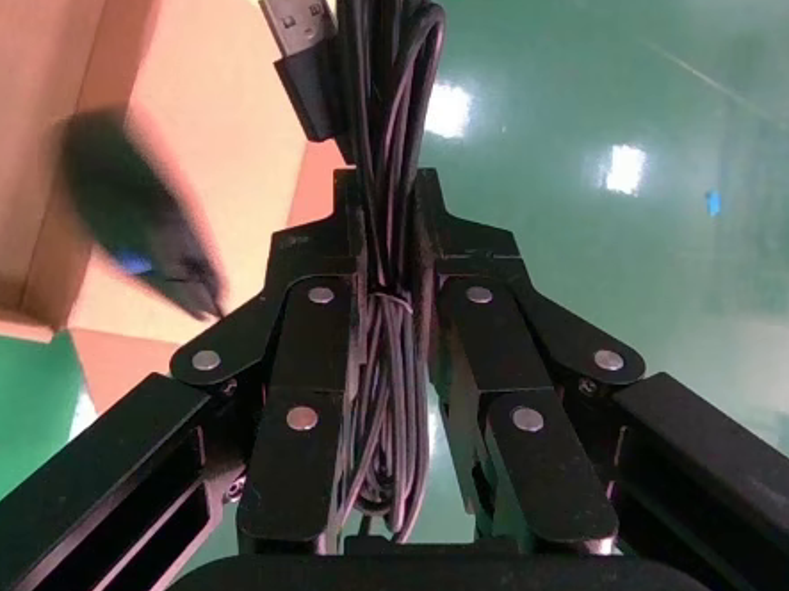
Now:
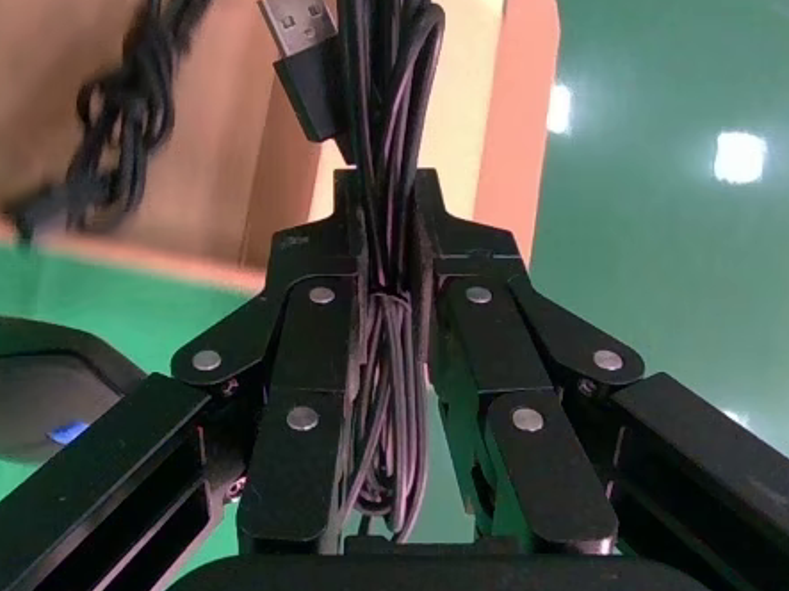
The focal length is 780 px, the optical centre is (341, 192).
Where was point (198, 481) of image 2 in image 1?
on the gripper
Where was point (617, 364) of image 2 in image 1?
on the gripper
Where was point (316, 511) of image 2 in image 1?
on the gripper
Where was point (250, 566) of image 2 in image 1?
on the gripper
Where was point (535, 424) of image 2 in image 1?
on the gripper
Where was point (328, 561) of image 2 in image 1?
on the gripper
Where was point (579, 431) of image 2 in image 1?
on the gripper
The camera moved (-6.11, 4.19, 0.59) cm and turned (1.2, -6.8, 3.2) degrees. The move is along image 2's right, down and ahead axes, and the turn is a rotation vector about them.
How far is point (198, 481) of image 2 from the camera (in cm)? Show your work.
In image 1: it moves with the camera, so can't triangulate
Estimated depth ≈ 9.6 cm
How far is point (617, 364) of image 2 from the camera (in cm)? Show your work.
In image 1: it moves with the camera, so can't triangulate
Estimated depth ≈ 10.0 cm
